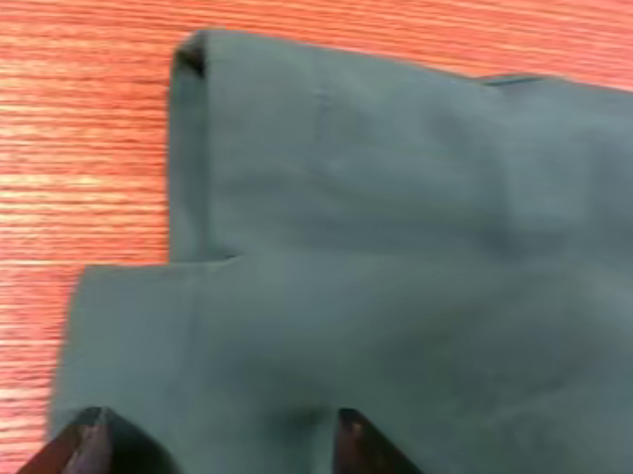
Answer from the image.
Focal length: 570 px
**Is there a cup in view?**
No, there is no cup in view.

**Checking: how far is the point at (129, 168) from my camera right now? No need to be exact.**
11 centimetres

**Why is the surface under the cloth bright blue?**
It's reddish-orange, not blue.

**Which one's further back, the point at (455, 155) or the point at (18, 256)?**
The point at (455, 155)

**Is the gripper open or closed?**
The gripper is open, with a gap between its two fingers.

**For this image, determine the depth of the green fabric @ (457, 270). No need to be exact.**
14 centimetres

